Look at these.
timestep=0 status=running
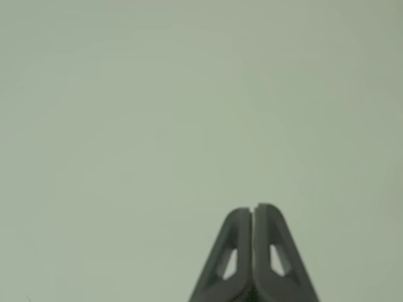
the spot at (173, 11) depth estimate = 49.8 centimeters
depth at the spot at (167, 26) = 50.5 centimeters
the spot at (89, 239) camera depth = 61.4 centimeters
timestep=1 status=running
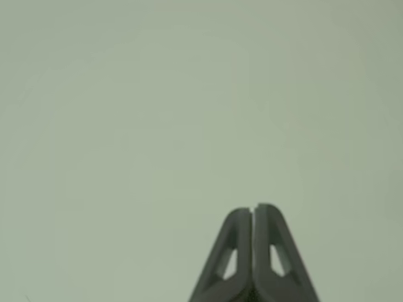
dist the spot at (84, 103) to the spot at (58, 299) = 30.5 centimeters
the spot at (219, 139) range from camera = 57.0 centimeters
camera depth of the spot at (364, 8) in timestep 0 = 52.0 centimeters
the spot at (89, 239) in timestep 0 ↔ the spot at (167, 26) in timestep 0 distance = 29.8 centimeters
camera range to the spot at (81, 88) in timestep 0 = 52.0 centimeters
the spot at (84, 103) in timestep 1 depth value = 52.9 centimeters
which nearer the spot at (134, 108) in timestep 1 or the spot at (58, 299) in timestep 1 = The spot at (134, 108) in timestep 1
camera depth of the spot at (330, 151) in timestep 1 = 59.3 centimeters
